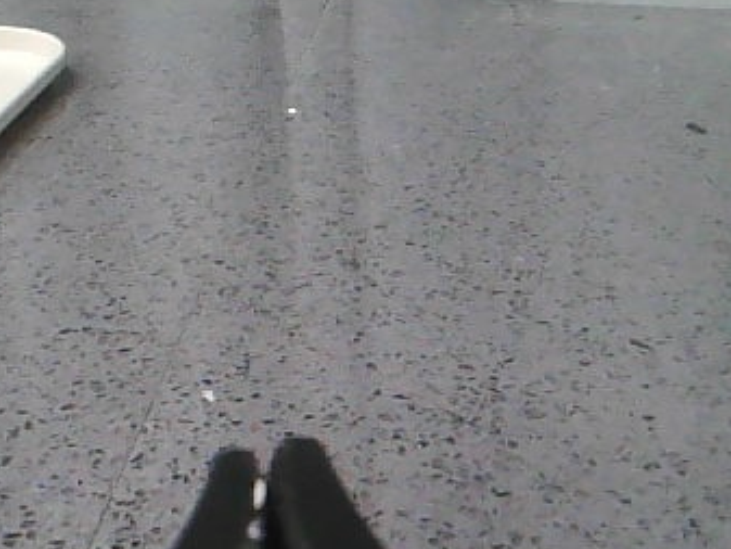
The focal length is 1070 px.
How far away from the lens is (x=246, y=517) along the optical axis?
9.5 centimetres

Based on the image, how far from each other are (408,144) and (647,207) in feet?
0.292

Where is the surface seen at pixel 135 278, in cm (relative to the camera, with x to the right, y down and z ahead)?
(-6.6, 0.1, 30.3)

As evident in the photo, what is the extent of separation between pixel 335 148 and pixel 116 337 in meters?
0.148

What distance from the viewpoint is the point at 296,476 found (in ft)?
0.340

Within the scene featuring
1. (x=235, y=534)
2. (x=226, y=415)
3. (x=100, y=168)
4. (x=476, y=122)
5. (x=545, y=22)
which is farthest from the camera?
(x=545, y=22)

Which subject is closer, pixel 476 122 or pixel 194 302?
pixel 194 302

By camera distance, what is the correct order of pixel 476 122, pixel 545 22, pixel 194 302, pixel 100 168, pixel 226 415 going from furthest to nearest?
pixel 545 22 → pixel 476 122 → pixel 100 168 → pixel 194 302 → pixel 226 415

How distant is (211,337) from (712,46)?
0.348 m

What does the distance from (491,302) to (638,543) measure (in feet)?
0.307

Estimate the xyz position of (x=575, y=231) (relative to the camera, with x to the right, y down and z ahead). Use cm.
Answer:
(6.6, -1.4, 34.7)

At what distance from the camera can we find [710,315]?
306 millimetres

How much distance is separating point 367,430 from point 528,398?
4.2 cm

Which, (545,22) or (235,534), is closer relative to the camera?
(235,534)

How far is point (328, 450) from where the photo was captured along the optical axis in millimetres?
243

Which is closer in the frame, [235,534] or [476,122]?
[235,534]

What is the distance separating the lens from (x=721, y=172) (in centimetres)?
39.6

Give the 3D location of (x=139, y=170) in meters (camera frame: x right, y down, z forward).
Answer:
(-0.079, -0.037, 0.370)

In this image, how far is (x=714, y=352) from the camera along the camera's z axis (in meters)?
0.290

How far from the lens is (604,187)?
0.379 metres

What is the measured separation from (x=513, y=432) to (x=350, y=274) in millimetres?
80

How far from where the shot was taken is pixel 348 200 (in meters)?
0.357

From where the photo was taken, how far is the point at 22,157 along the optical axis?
373 millimetres
